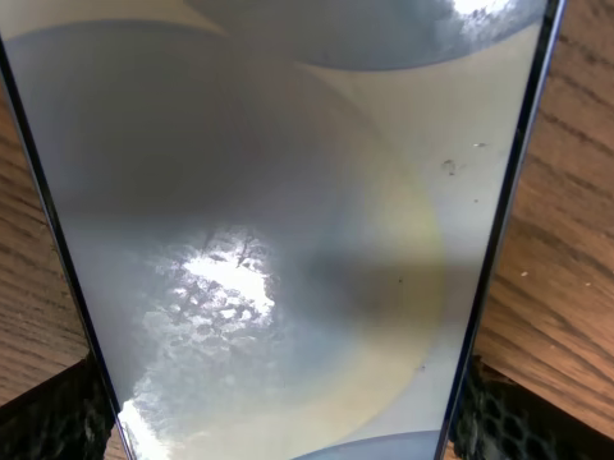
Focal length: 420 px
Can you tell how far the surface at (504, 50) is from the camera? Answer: 68 mm
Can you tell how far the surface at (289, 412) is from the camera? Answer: 101 mm
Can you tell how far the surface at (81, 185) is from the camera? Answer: 73 mm
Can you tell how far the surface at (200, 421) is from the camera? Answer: 102 mm
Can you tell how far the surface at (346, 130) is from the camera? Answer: 71 mm
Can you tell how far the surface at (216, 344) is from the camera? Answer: 91 mm
